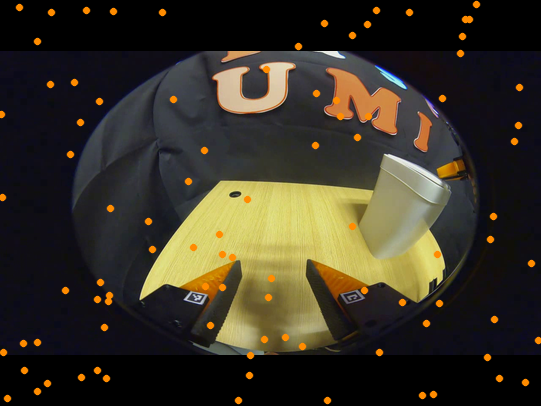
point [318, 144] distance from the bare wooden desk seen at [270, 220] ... 34 centimeters
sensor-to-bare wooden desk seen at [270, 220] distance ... 35 centimeters
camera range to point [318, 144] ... 40 centimeters
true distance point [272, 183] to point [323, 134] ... 29 centimeters
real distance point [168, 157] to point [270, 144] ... 43 centimeters
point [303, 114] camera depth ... 33 centimeters
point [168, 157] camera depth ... 42 centimeters
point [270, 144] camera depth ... 43 centimeters
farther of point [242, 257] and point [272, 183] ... point [272, 183]
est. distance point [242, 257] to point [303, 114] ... 49 centimeters
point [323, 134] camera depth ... 38 centimeters
